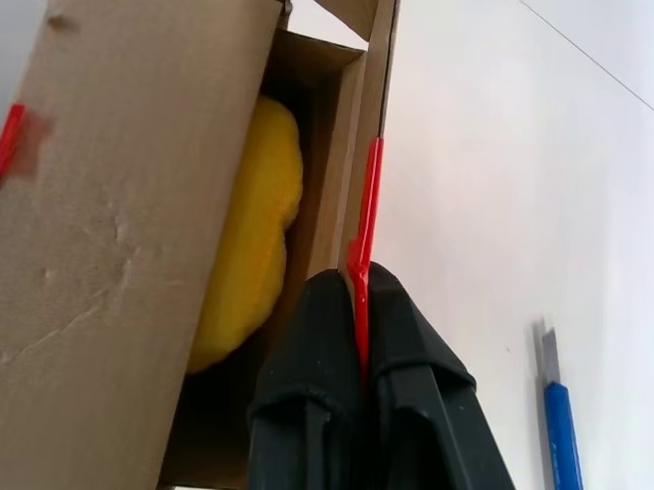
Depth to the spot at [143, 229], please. approx. 3.0 inches
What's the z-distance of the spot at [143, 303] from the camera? approx. 2.9 inches
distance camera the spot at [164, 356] approx. 3.0 inches
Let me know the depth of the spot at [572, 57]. approx. 10.5 inches
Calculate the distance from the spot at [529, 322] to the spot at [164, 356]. approx. 8.3 inches
